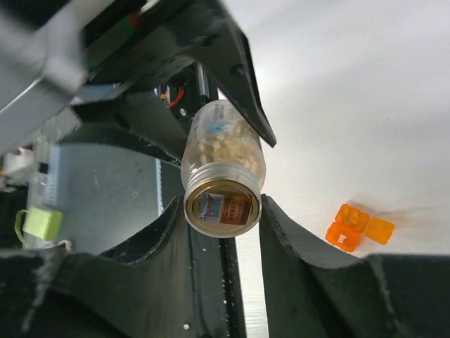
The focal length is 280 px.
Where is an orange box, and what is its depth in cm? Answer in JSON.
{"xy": [341, 235], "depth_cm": 37.0}
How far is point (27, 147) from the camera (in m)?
0.812
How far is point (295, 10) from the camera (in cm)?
51.0
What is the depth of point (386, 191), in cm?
37.8
